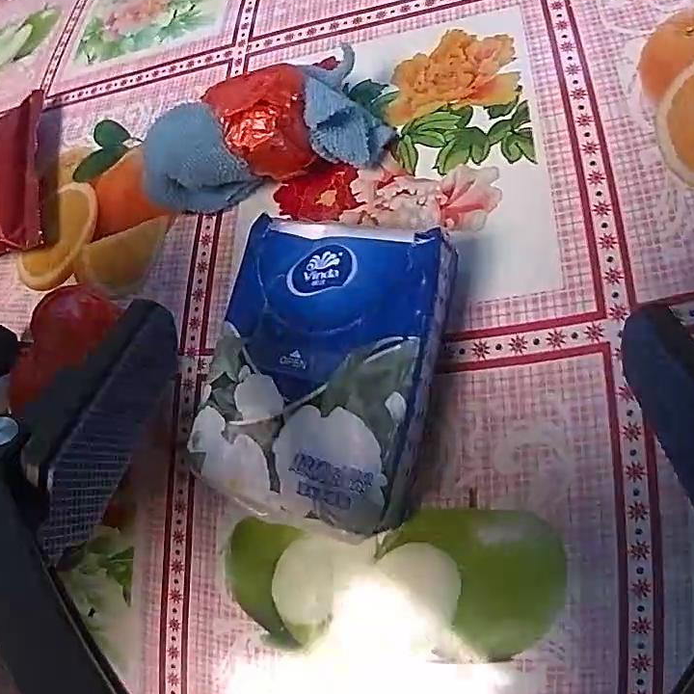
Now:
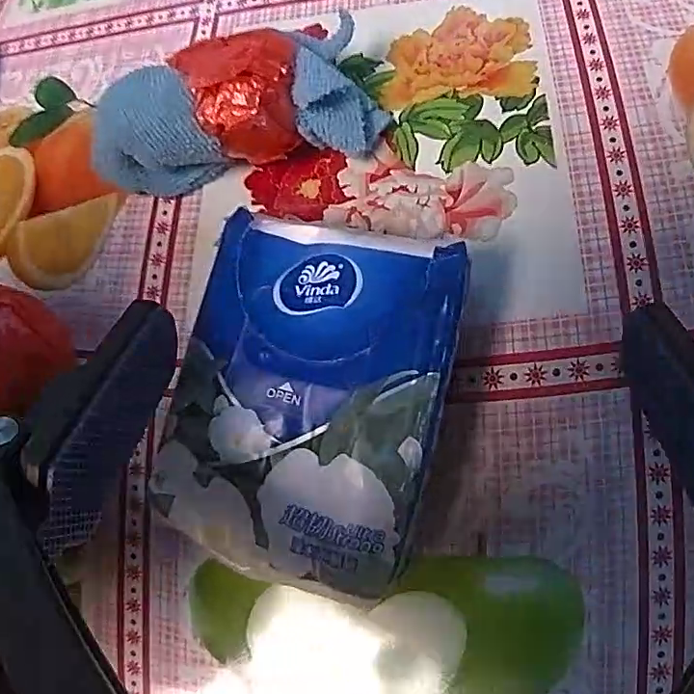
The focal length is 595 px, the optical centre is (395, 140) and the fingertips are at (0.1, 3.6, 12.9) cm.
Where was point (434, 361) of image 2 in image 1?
[415, 328]
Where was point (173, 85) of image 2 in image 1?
[206, 117]
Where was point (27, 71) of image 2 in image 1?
[86, 117]
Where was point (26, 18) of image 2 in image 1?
[82, 71]
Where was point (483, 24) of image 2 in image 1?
[473, 43]
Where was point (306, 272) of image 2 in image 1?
[312, 261]
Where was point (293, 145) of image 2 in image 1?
[308, 161]
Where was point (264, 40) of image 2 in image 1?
[278, 73]
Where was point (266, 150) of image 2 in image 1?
[285, 167]
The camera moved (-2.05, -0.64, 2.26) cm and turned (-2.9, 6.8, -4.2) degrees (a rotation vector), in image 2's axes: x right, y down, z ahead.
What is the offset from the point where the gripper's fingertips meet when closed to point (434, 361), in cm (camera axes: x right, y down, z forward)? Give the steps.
In image 1: (415, 328)
Lens distortion: small
With the camera's turn undone = (415, 328) rotated by (2.9, -6.8, 4.2) degrees = (332, 294)
Parallax in x = 332 - 434 = -102 px
Pixels from centre = 332 - 395 = -63 px
Depth = (focal length · move right - pixels from centre · move ahead) / parallax = (595 · (-2.05) - (-63) · 2.26) / (-102) = (-1219.75 - (-142.38)) / (-102) = -1077.37 / (-102) = 10.6 cm
Right of the camera ≈ 0.7 cm
Down from the camera ≈ 4.1 cm
From the fingertips = (right, down, depth) - fingertips = (0.7, 4.1, 10.6) - (0.1, 3.6, 12.9) = (0.6, 0.5, -2.3) cm
Between the fingers? yes
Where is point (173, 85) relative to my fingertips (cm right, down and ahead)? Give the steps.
In image 1: (206, 117)
Lens distortion: too large to triangulate
Estimated depth ≈ 14.3 cm
Right of the camera ≈ -5.6 cm
Down from the camera ≈ -1.4 cm
From the fingertips = (right, down, depth) - fingertips = (-5.6, -1.4, 14.3) - (0.1, 3.6, 12.9) = (-5.7, -5.0, 1.4) cm
Between the fingers? no
